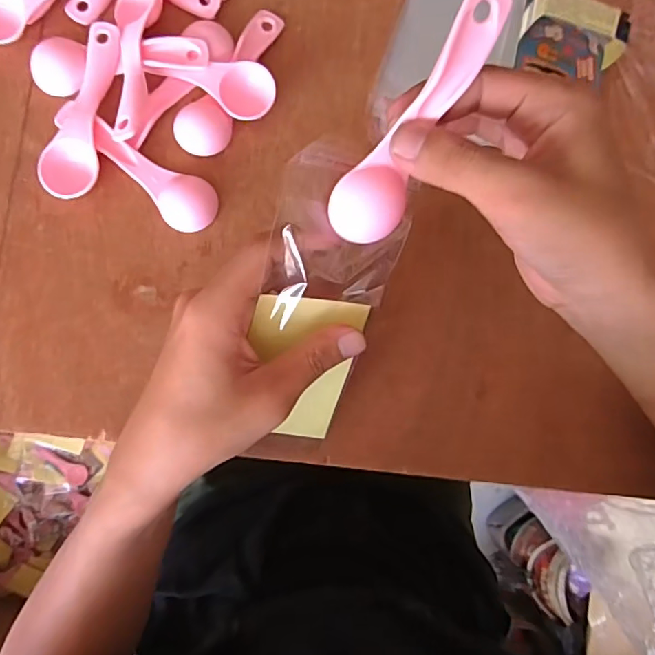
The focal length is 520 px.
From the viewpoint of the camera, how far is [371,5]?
358 millimetres

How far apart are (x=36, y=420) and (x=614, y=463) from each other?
366 millimetres

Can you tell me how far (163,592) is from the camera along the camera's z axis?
1.527ft

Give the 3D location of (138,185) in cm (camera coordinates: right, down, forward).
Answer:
(-12.1, -9.0, 32.3)

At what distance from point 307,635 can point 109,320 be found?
0.862 ft

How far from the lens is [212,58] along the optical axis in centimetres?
32.7

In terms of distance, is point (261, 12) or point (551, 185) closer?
point (551, 185)

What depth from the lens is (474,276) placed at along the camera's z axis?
1.141 feet

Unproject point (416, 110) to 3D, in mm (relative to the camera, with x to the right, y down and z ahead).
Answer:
(36, -89, 213)

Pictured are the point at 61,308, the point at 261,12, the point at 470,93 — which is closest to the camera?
the point at 470,93

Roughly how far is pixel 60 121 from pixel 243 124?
0.112 meters

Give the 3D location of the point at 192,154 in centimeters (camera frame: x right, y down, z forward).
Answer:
(-8.9, -11.3, 33.2)

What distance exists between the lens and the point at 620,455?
347 mm

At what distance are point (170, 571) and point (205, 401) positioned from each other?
33.2 centimetres

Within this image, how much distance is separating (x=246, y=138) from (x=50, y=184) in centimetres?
12.5

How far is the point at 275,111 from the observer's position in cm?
34.3

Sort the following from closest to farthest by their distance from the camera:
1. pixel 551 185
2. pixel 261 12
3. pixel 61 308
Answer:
1. pixel 551 185
2. pixel 61 308
3. pixel 261 12

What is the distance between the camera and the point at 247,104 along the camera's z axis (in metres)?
0.327

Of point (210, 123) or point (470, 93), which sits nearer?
point (470, 93)

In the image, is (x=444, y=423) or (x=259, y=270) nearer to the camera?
(x=259, y=270)

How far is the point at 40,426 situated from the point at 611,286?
0.307 m

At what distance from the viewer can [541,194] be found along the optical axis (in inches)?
7.73

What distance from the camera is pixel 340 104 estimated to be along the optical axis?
1.140 ft
